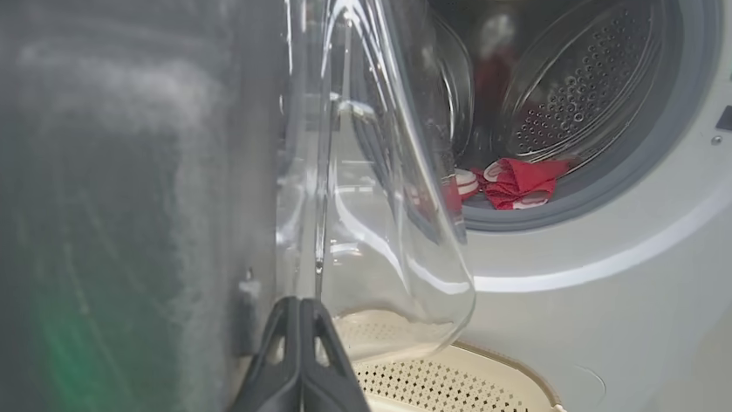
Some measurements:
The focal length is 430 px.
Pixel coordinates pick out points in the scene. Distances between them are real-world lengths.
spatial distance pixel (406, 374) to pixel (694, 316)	327 mm
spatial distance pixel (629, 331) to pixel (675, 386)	343 mm
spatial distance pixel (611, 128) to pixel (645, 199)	77 mm
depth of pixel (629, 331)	521 mm
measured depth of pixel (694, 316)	496 mm
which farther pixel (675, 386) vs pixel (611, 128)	Pixel (675, 386)
